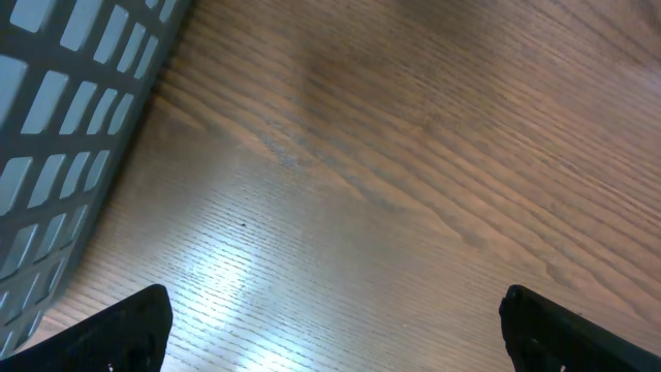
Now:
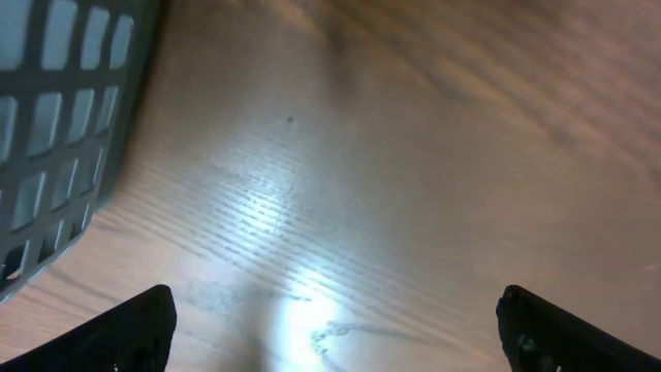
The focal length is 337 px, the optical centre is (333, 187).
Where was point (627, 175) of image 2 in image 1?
[529, 269]
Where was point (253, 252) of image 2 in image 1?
[203, 348]
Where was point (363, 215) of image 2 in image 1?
[308, 309]
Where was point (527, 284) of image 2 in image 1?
[460, 370]
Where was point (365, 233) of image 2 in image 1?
[310, 326]
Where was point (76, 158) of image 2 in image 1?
[39, 272]
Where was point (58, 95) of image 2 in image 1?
[35, 225]
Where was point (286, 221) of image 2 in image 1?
[237, 317]
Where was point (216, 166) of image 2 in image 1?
[172, 266]
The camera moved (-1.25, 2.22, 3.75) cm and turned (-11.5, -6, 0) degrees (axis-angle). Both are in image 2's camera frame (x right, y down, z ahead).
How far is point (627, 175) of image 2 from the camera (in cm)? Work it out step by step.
Same point in image 1: (529, 269)
Lens distortion: small
Corrected for the turn = (529, 269) rotated by (11.5, 6, 0) degrees = (573, 203)
Shift in x = 573 - 627 = -54 px
Pixels from centre = 573 - 333 = 240 px
Depth = (focal length * move right - pixels from centre * move ahead) / shift = (337 * (-1.25) - 240 * 3.75) / (-54) = (-421.25 - 900) / (-54) = -1321.25 / (-54) = 24.5 cm
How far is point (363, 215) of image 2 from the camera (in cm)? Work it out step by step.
Same point in image 1: (308, 309)
Lens distortion: small
Corrected for the turn = (308, 309) rotated by (11.5, 6, 0) degrees = (344, 237)
Shift in y = 237 - 215 = 22 px
Pixels from centre = 237 - 187 = 50 px
Depth = (focal length * move down - pixels from centre * move ahead) / shift = (337 * 2.22 - 50 * 3.75) / 22 = (748.14 - 187.5) / 22 = 560.64 / 22 = 25.5 cm
